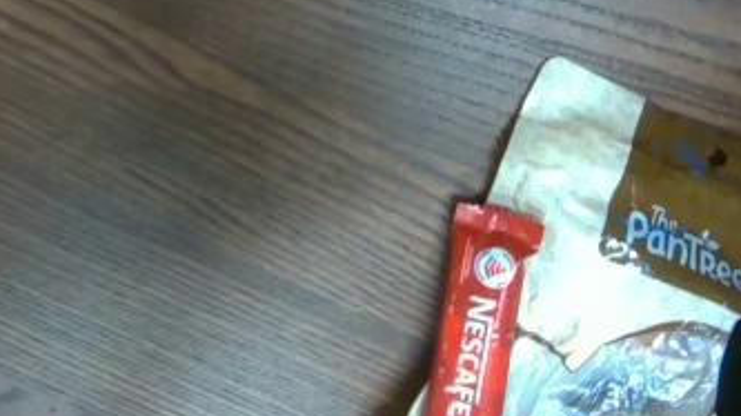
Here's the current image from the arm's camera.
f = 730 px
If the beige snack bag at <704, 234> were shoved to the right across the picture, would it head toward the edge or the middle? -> The edge.
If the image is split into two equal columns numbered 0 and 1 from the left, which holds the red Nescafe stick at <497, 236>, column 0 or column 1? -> Column 1.
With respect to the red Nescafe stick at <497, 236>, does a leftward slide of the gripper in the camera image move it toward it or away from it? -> Away from it.
